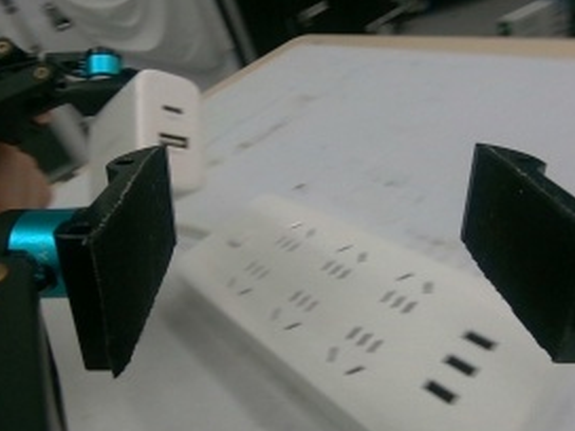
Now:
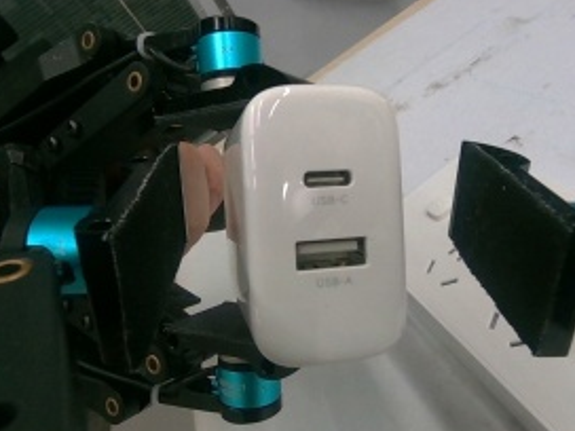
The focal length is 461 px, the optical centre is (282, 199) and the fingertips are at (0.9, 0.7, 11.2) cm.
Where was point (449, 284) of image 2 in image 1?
[245, 292]
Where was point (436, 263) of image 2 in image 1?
[236, 279]
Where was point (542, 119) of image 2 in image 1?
[318, 171]
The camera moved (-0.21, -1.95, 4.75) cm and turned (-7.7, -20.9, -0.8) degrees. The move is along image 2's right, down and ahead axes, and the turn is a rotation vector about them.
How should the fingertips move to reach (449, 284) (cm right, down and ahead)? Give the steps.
In image 1: (245, 292)
Lens distortion: small
Without the rotation = (245, 292) rotated by (7.7, 20.9, 0.8) degrees = (415, 231)
Disparity in y = 231 − 284 = -53 px
Pixels from centre = 231 − 199 = 32 px
Depth = (focal length × move down − pixels from centre × move ahead) ÷ disparity = (461 × (-1.95) − 32 × 4.75) ÷ (-53) = (-898.95 − 152) ÷ (-53) = -1050.95 ÷ (-53) = 19.8 cm
Right of the camera = (x − centre x) × depth ÷ focal length = (449 − 282) × 19.8 ÷ 461 = 7.2 cm
Down from the camera = (y − centre y) × depth ÷ focal length = (284 − 199) × 19.8 ÷ 461 = 3.7 cm
From the fingertips = (right, down, depth) − fingertips = (7.2, 3.7, 19.8) − (0.9, 0.7, 11.2) = (6.3, 3.0, 8.6) cm
Between the fingers? no
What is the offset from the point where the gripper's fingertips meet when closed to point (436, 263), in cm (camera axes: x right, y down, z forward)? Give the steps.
In image 1: (236, 279)
Lens distortion: small
Without the rotation = (236, 279) rotated by (7.7, 20.9, 0.8) degrees = (406, 218)
Disparity in y = 218 − 263 = -45 px
Pixels from centre = 218 − 199 = 19 px
Depth = (focal length × move down − pixels from centre × move ahead) ÷ disparity = (461 × (-1.95) − 19 × 4.75) ÷ (-45) = (-898.95 − 90.25) ÷ (-45) = -989.2 ÷ (-45) = 22.0 cm
Right of the camera = (x − centre x) × depth ÷ focal length = (436 − 282) × 22.0 ÷ 461 = 7.3 cm
Down from the camera = (y − centre y) × depth ÷ focal length = (263 − 199) × 22.0 ÷ 461 = 3.1 cm
From the fingertips = (right, down, depth) − fingertips = (7.3, 3.1, 22.0) − (0.9, 0.7, 11.2) = (6.4, 2.4, 10.8) cm
Between the fingers? no
